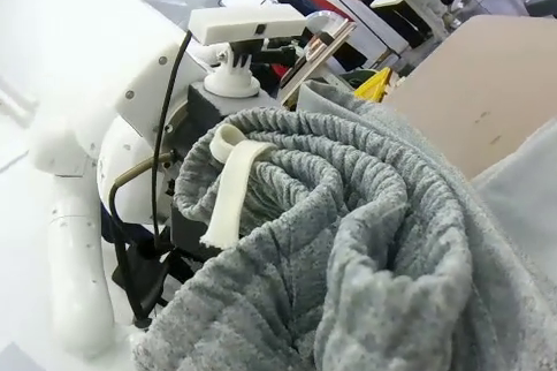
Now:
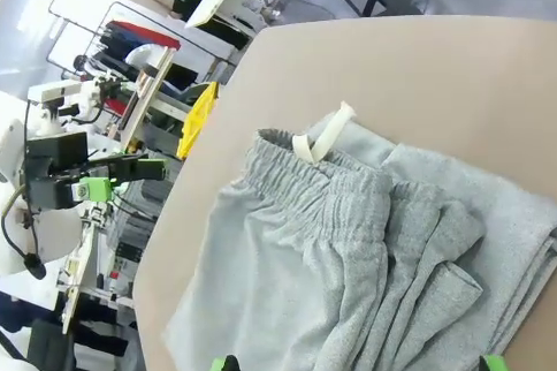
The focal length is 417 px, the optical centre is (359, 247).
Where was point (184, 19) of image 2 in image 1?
[366, 1]
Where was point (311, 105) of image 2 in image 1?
[545, 99]
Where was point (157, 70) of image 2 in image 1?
[332, 39]
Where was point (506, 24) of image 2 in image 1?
out of view
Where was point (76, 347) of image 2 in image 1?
[167, 278]
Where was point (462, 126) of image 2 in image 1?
out of view
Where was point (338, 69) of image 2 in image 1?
out of view
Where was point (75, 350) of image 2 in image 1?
[165, 281]
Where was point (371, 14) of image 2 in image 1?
hidden
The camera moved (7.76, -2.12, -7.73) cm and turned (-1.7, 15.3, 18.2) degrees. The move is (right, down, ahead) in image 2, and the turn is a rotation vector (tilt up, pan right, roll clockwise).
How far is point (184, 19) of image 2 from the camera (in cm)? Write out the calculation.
Match in image 1: (366, 1)
Lens distortion: too large to triangulate
Depth by eye ≈ 325.1 cm
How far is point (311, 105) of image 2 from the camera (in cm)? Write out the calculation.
Match in image 1: (545, 99)
Lens distortion: too large to triangulate
Depth by eye ≈ 44.0 cm
